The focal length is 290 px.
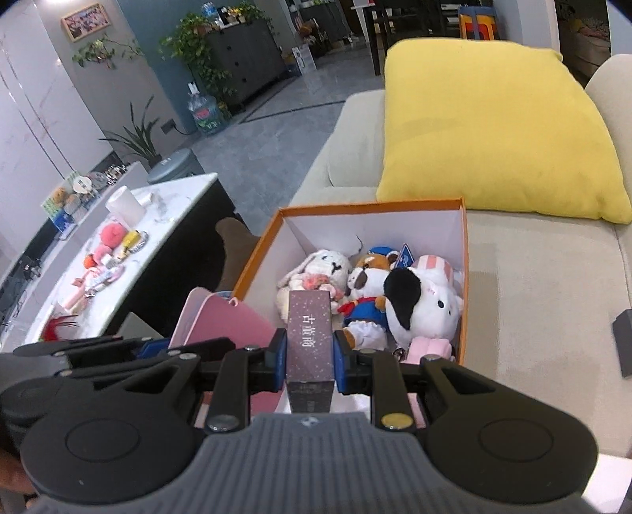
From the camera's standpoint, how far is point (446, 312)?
0.828 ft

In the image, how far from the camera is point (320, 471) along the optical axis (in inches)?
1.75

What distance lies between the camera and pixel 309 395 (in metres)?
0.124

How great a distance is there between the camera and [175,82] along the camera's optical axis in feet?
7.638

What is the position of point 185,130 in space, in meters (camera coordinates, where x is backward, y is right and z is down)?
(-2.645, -1.434, -1.497)

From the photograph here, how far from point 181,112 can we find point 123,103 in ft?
2.256

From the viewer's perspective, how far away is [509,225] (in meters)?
0.383

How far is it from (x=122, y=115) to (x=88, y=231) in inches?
49.66

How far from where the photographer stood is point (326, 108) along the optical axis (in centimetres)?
213.5

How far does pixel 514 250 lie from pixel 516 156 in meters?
0.132

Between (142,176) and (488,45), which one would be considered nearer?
(488,45)

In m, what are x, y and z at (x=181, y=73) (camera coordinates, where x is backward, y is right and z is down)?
(-2.318, -1.437, -2.050)

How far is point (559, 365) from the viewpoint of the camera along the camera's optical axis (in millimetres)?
243

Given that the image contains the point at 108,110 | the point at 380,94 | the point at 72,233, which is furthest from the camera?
the point at 108,110

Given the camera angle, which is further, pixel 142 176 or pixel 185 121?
pixel 185 121

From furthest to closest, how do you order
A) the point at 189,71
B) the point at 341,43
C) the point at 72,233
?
the point at 341,43
the point at 189,71
the point at 72,233

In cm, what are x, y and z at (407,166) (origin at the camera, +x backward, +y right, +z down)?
(-40.8, 12.7, -15.6)

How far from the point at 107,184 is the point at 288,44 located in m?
3.046

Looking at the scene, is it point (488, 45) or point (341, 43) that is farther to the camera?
point (341, 43)

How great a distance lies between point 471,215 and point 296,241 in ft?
0.911

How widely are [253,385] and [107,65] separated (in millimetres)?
3198

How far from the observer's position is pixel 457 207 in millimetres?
274

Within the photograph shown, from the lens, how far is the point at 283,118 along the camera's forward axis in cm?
229.8
